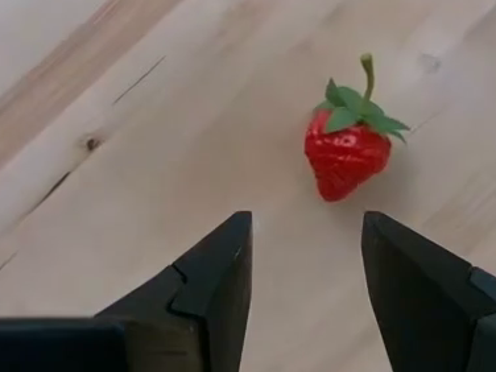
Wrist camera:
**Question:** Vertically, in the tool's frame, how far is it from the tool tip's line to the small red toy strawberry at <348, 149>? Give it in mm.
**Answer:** Up: 8 mm

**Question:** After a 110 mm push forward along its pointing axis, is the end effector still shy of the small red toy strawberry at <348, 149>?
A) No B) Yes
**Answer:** A)

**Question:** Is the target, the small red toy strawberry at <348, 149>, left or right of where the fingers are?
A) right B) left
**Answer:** A)

